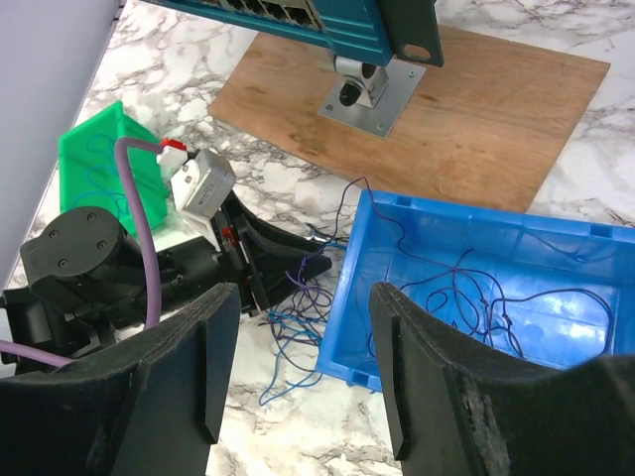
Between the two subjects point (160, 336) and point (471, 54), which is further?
point (471, 54)

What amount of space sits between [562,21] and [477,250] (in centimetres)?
28.9

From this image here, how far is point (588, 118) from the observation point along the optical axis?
15.30 inches

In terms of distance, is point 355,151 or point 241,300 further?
point 355,151

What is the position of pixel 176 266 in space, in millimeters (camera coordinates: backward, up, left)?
(-335, -23, 124)

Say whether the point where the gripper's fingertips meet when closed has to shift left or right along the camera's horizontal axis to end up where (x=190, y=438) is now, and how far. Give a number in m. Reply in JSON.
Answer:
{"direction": "left", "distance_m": 0.025}

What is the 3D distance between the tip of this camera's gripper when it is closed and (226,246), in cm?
19.2

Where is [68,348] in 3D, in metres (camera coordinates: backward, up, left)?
(-0.298, -0.084, 0.194)

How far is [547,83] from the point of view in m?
0.401

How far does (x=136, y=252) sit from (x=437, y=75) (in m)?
0.373

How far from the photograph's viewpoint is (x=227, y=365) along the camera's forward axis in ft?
0.411

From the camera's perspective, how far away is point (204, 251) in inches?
13.40

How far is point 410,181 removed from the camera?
0.425 meters

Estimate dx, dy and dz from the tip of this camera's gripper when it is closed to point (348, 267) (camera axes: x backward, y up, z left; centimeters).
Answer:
(-16.3, -0.2, -2.9)

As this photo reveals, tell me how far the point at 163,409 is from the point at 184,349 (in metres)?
0.014

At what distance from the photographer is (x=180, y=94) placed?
2.019ft

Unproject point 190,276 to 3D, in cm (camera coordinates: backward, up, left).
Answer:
(-33.5, -3.1, 11.2)

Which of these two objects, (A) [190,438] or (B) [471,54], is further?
(B) [471,54]

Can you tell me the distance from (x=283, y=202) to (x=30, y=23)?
23.16 inches

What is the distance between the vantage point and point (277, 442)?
0.411 meters

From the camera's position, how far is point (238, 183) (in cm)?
52.4

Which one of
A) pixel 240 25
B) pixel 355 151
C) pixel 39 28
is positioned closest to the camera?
pixel 240 25

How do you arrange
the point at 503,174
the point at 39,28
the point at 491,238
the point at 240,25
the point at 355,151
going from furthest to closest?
the point at 39,28, the point at 355,151, the point at 503,174, the point at 491,238, the point at 240,25

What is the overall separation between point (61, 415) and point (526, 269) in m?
0.386

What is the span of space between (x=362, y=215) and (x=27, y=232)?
0.687m

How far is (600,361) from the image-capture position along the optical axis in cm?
3.3

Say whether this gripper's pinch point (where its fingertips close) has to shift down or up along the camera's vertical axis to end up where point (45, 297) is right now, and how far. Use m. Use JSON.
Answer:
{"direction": "down", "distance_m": 0.021}
